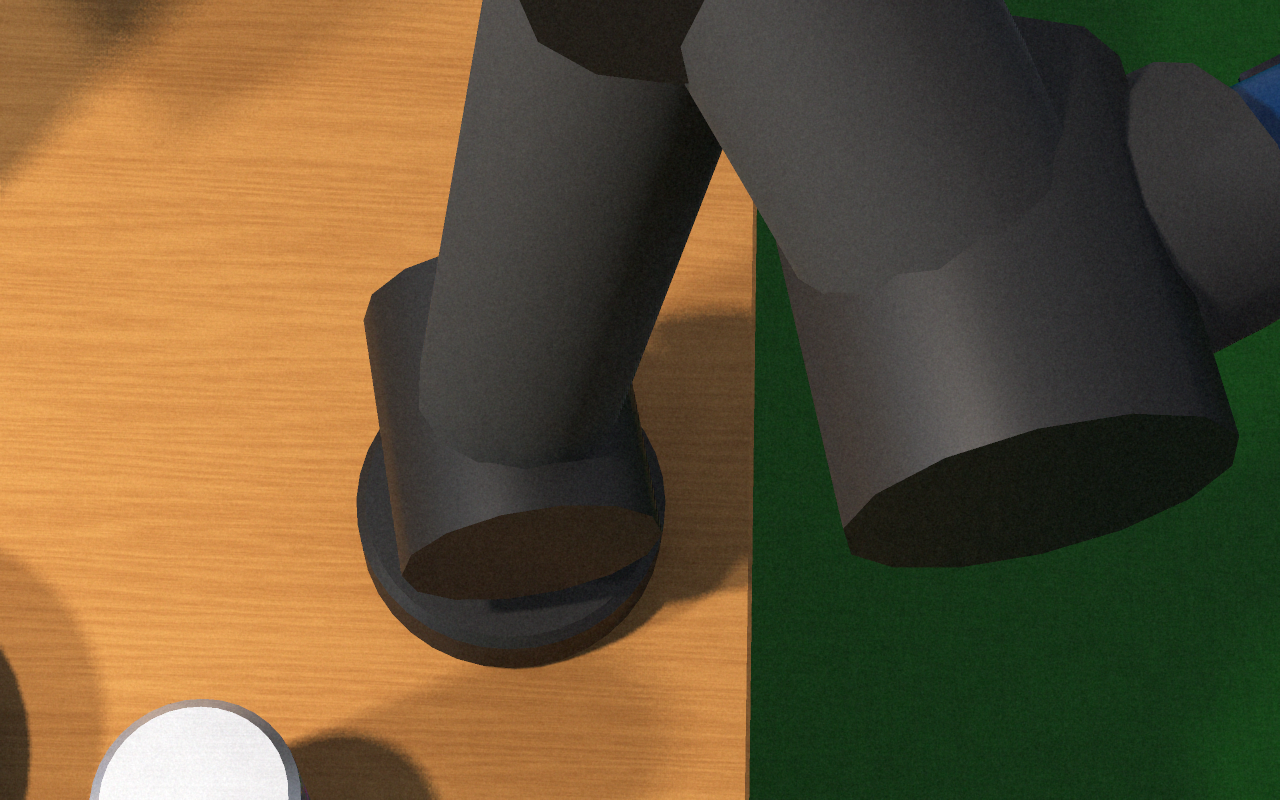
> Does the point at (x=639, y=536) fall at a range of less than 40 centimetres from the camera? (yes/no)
No
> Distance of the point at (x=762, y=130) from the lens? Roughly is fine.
49 centimetres
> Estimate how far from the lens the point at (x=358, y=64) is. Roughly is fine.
100 centimetres
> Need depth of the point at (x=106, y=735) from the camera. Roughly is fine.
87 centimetres
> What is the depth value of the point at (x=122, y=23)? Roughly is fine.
100 centimetres
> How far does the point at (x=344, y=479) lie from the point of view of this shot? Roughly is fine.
92 centimetres
